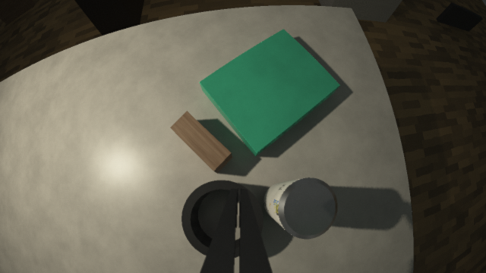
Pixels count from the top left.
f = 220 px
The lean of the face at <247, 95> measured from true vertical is 90°.
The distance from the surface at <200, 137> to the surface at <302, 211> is 0.162m.
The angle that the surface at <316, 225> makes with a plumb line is 90°.
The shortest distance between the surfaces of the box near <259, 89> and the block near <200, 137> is 0.026m.
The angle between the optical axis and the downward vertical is 13°.
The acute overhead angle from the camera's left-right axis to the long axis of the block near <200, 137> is 43°.
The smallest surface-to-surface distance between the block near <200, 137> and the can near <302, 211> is 0.067m.
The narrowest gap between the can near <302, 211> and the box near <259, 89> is 0.047m.
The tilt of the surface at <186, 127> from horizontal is 0°.
